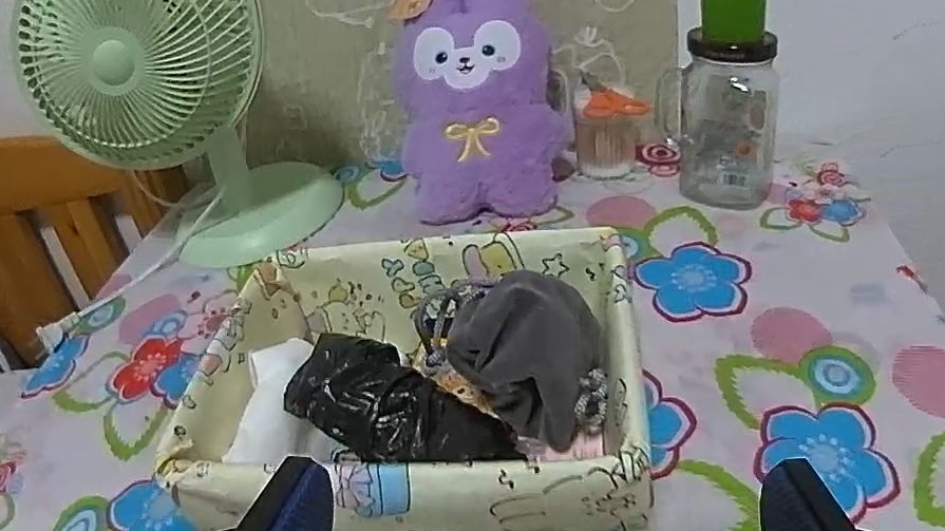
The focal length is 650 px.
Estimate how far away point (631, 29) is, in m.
0.572
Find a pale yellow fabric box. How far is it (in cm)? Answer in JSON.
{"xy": [412, 527], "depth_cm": 22.8}
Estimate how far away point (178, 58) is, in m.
0.382
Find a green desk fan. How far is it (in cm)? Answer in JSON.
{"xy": [136, 36], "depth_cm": 36.0}
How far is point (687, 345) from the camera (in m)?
0.396
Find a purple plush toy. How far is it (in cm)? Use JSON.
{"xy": [471, 69], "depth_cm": 50.2}
